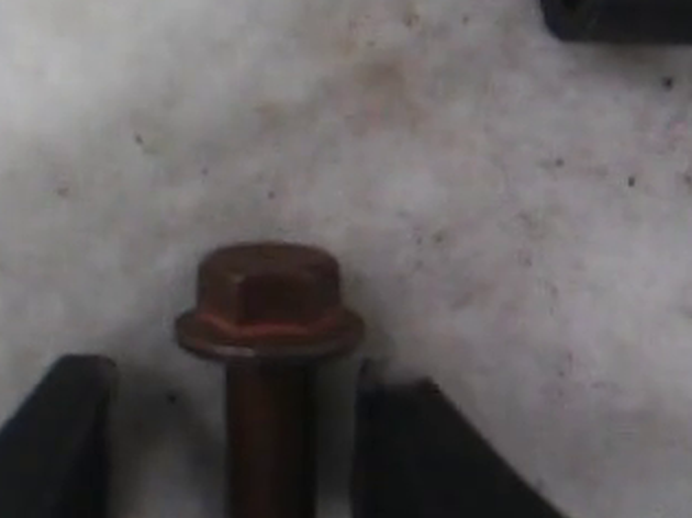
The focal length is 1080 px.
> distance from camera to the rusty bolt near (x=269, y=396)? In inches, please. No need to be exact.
5 in or so.
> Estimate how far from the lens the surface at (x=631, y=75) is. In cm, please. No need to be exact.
Around 13 cm.
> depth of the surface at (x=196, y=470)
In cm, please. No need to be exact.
Approximately 13 cm.
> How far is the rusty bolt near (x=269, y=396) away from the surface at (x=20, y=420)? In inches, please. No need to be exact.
My estimate is 1 in.
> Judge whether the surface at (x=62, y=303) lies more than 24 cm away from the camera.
No.
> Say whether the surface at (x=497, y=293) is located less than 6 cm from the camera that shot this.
No.
